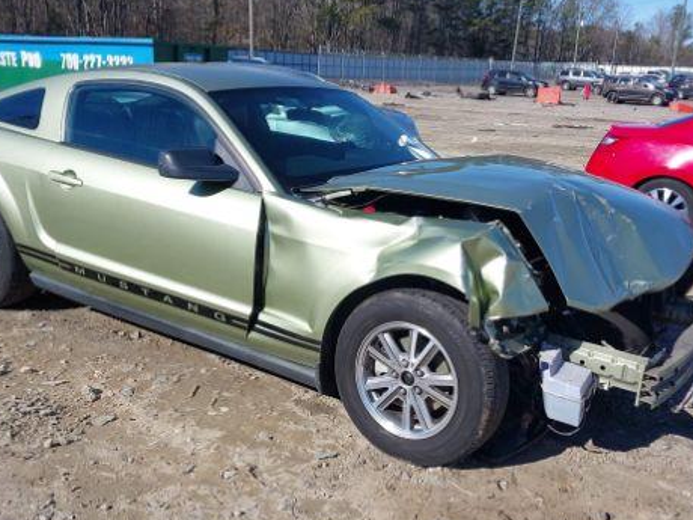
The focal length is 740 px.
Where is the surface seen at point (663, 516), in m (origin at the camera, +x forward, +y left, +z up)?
(2.98, -1.27, -1.03)

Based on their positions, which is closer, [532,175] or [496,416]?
[496,416]

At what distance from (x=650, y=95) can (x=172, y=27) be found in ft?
152

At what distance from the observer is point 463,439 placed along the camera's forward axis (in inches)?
119

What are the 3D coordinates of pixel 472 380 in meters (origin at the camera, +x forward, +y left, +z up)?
(2.95, -0.50, -0.48)

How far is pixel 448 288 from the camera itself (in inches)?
121

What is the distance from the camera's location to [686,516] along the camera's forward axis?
2983mm

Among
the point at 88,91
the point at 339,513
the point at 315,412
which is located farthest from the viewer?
the point at 88,91

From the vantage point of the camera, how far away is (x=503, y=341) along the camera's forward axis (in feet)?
9.53

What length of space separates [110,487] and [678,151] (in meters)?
5.96

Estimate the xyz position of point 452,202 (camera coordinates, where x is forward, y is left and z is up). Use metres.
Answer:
(3.47, -0.49, 0.27)

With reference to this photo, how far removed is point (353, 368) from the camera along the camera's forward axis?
327cm

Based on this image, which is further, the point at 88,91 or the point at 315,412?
the point at 88,91

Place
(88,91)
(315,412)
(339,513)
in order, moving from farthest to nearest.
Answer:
(88,91)
(315,412)
(339,513)

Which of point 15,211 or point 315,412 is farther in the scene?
point 15,211

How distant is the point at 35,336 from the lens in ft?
14.8

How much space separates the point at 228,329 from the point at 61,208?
134cm

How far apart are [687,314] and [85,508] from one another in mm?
2912

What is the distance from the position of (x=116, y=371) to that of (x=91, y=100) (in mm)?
1597

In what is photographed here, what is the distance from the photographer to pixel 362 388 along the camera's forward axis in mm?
3284

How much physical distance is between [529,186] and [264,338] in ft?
4.74

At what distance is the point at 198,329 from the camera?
12.5 ft

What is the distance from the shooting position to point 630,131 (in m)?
7.33
